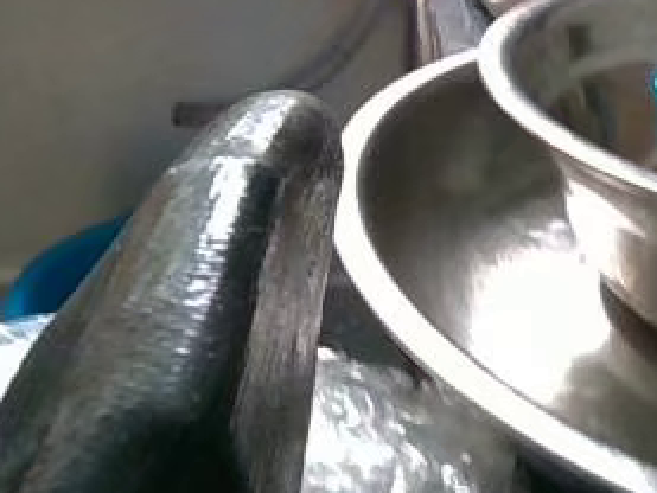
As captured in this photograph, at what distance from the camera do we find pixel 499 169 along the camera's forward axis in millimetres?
200

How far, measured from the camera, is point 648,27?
20.0 cm

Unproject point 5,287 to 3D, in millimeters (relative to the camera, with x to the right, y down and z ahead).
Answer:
(-187, 22, 578)

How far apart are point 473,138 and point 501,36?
0.074 feet

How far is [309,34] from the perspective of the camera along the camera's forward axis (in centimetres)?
51.3

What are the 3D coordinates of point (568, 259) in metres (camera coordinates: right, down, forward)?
(0.048, 0.002, 0.190)

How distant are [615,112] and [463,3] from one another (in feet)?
0.555

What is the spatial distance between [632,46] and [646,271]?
0.210ft

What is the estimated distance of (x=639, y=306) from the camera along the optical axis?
0.556ft

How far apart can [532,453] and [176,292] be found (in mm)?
65

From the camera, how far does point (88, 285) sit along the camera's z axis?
0.071 meters

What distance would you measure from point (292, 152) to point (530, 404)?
0.054m

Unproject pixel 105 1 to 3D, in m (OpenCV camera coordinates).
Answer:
(-0.121, -0.134, 0.513)

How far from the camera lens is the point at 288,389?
81 mm

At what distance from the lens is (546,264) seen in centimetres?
19.0

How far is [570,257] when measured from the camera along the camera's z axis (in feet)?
0.624

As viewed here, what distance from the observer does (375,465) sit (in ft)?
0.390
